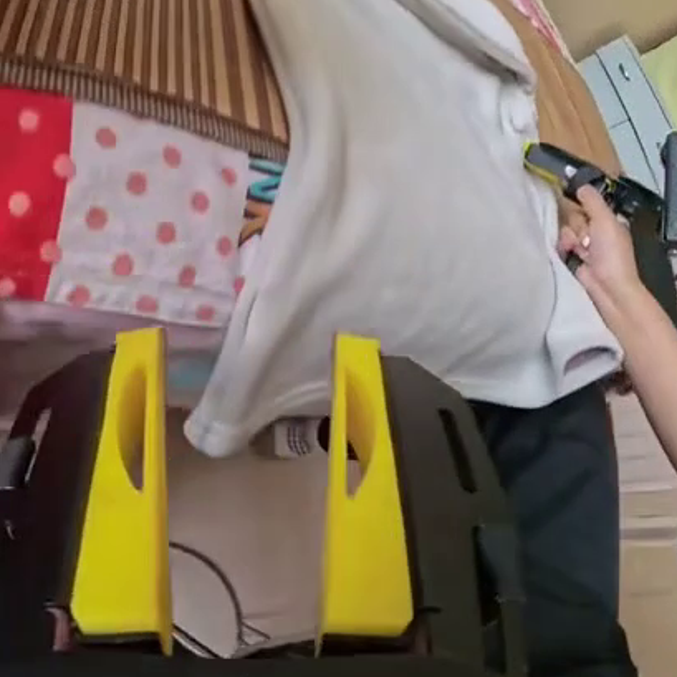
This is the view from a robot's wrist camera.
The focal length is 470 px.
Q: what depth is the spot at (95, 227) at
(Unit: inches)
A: About 10.6 inches from the camera.
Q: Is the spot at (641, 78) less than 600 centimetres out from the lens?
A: yes
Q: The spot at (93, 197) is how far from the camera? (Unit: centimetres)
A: Approximately 26.4 centimetres.
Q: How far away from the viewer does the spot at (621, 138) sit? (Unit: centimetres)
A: I'd say 316.7 centimetres.
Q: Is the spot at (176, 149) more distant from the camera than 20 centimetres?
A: yes
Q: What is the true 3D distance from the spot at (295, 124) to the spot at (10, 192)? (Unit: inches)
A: It comes to 9.2 inches.
